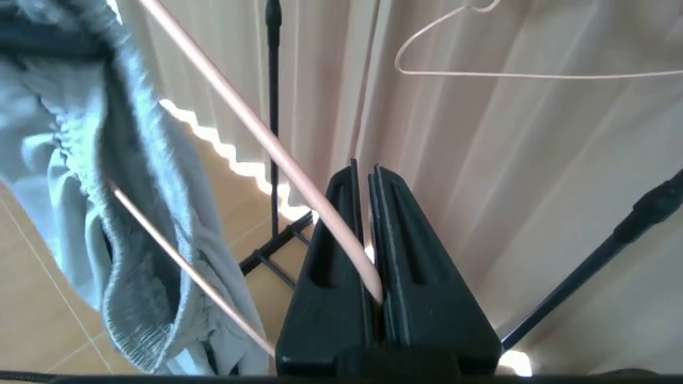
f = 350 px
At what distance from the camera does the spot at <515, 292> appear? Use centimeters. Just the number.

96.3

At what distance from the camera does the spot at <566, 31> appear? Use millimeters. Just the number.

546

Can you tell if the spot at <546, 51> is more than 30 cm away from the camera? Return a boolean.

true

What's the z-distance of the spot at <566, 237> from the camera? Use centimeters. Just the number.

76.7

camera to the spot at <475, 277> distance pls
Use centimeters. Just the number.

101.4

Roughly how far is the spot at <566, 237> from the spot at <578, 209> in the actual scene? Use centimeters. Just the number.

8.6

